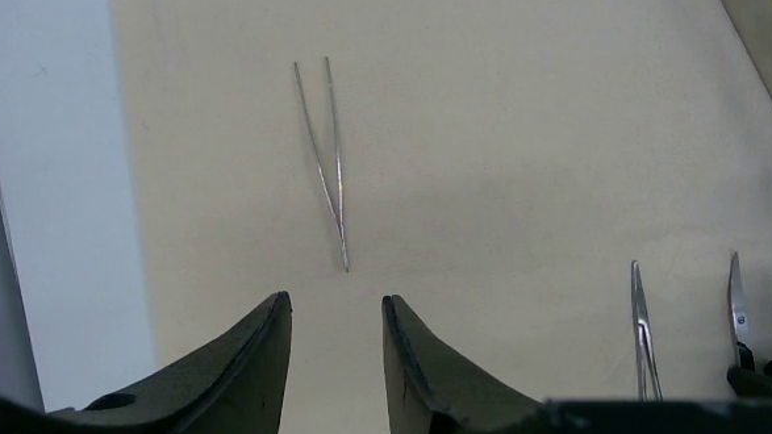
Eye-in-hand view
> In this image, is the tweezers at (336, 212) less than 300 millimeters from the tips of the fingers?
yes
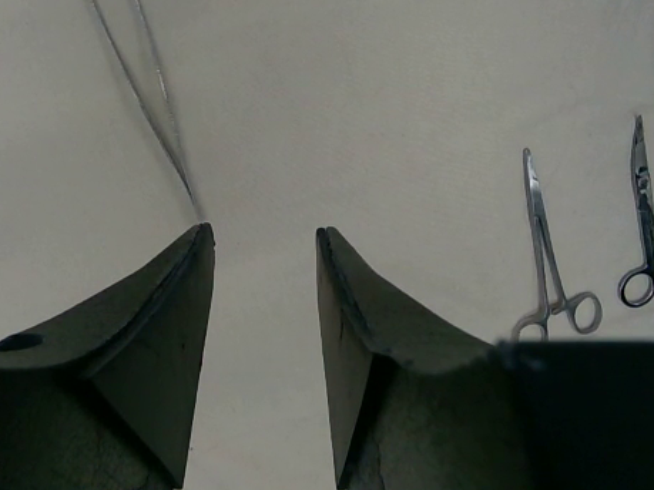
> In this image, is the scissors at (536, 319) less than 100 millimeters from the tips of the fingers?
no
